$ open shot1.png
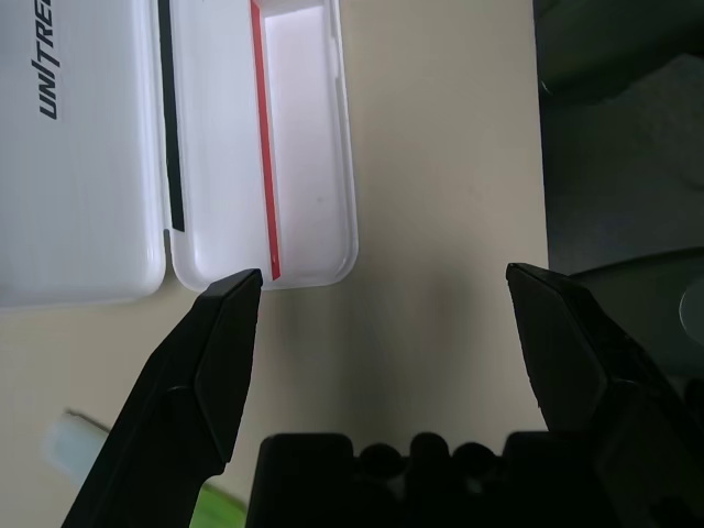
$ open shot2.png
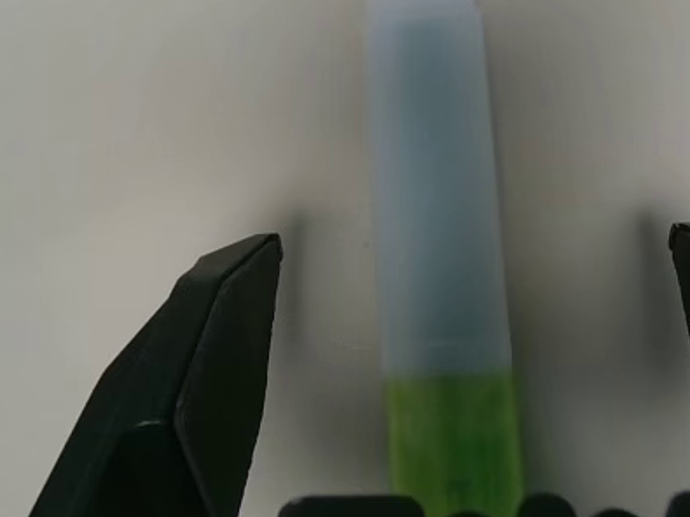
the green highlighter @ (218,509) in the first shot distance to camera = 19 cm
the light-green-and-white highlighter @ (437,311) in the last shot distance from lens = 13 cm
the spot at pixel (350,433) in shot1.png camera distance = 19 cm
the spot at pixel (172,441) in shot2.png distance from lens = 8 cm
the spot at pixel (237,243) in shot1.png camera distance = 20 cm
